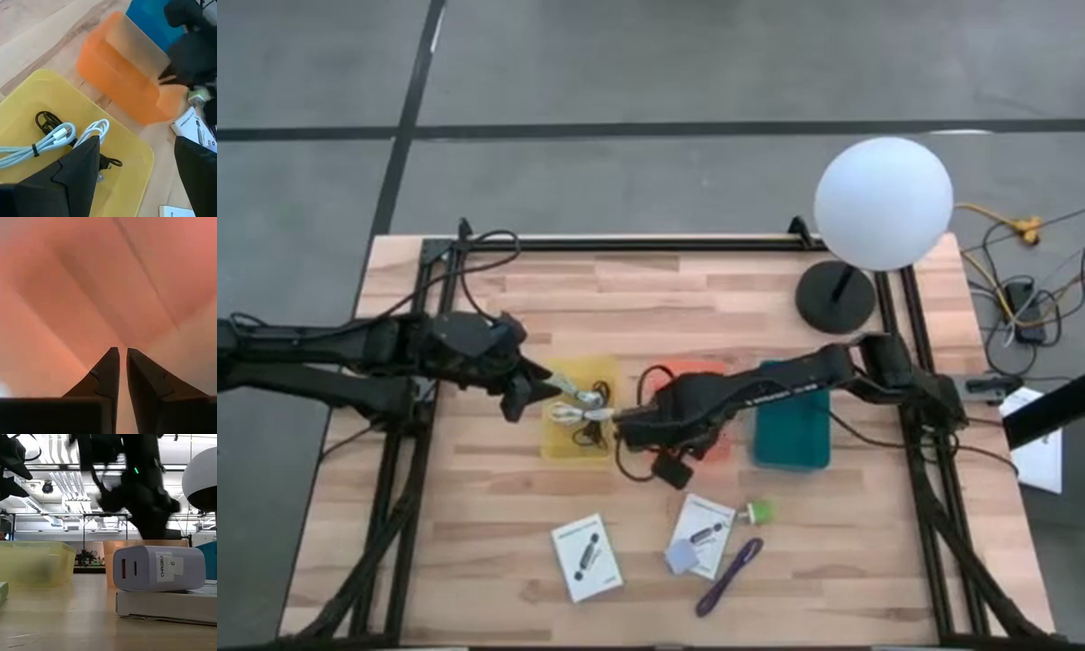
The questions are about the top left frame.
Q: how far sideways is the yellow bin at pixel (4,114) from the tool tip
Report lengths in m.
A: 0.142 meters left.
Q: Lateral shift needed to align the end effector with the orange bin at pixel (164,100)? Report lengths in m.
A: 0.079 meters right.
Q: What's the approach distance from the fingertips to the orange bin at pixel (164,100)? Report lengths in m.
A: 0.291 meters.
